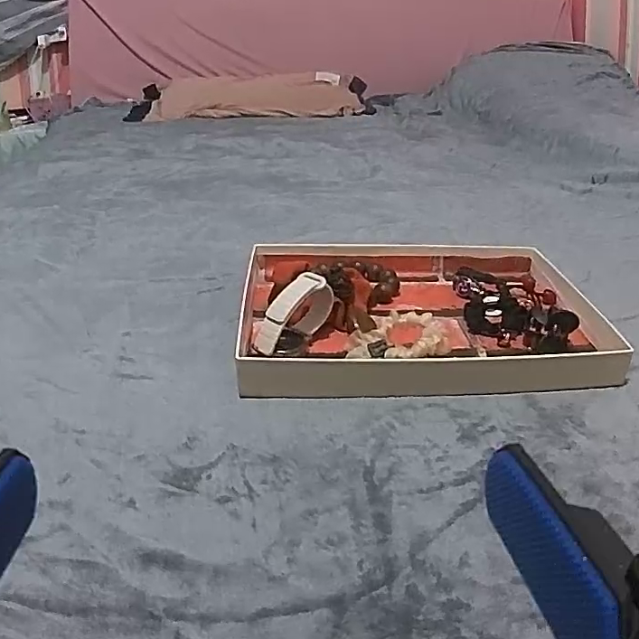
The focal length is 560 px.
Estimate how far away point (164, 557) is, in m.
0.283
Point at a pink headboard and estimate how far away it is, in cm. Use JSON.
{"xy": [399, 25], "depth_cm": 187.1}
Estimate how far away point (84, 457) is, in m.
0.355
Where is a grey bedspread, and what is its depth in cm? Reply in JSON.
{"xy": [263, 634], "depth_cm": 23.7}
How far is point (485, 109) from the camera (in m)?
1.482
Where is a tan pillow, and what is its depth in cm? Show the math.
Pixel: (283, 95)
Opposite edges: (158, 98), (356, 93)
Apparent span = sqrt((356 - 158)^2 + (98 - 93)^2) = 198 px
Actual span ≈ 67.5 cm
Distance = focal length * actual span / apparent span = 560 * 67.5 / 198 = 190.9 cm
